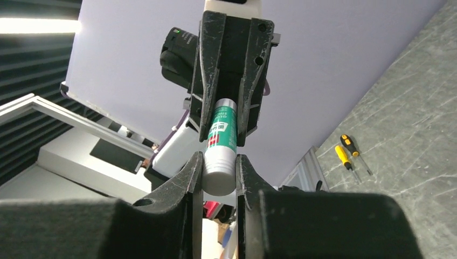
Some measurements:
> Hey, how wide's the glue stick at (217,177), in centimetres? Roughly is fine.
approx. 2 cm
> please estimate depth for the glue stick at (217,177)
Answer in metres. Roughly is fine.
approx. 0.12 m
